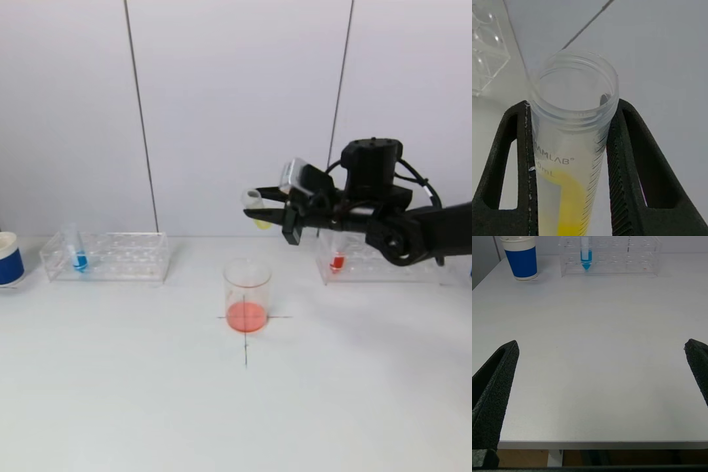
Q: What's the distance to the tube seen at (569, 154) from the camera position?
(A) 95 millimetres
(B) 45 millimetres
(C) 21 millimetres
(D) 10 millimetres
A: A
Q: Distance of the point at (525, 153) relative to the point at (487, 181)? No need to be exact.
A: 13 millimetres
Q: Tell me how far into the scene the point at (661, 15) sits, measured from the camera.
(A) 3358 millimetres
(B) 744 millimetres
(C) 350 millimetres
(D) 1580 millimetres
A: C
